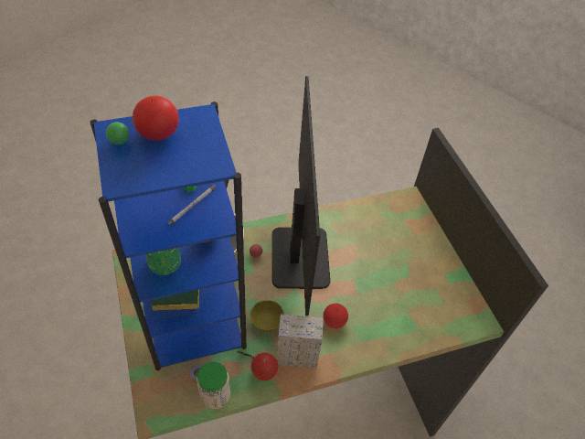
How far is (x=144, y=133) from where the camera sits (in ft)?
3.171

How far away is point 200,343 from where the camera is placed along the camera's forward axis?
4.808 feet

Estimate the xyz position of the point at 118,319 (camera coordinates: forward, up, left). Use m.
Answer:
(2.468, -0.447, 0.777)

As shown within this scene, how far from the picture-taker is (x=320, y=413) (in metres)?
2.248

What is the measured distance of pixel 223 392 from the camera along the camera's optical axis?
1308 mm

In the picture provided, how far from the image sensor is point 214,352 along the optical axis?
57.13 inches

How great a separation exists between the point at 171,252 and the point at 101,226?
1782mm

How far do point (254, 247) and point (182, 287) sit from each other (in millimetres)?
463

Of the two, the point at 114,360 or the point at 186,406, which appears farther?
the point at 114,360

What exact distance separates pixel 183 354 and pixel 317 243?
535mm

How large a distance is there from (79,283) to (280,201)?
1.076 metres

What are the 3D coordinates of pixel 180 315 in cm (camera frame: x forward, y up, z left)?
(133.3, -23.0, 27.0)

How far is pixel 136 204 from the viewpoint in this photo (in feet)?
3.673

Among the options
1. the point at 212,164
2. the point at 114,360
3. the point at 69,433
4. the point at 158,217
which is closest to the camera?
the point at 212,164

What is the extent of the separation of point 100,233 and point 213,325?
148.0 centimetres

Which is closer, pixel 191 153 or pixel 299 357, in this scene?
pixel 191 153

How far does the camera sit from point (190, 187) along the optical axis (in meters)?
1.140

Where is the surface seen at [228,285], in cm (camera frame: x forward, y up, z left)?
(139.1, -16.7, 16.0)

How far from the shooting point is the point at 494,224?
4.860 ft

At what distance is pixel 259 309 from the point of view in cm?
153.4

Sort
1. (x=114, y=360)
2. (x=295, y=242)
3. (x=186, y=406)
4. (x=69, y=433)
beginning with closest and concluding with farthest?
1. (x=186, y=406)
2. (x=295, y=242)
3. (x=69, y=433)
4. (x=114, y=360)

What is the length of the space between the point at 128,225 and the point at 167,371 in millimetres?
506

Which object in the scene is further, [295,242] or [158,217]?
[295,242]
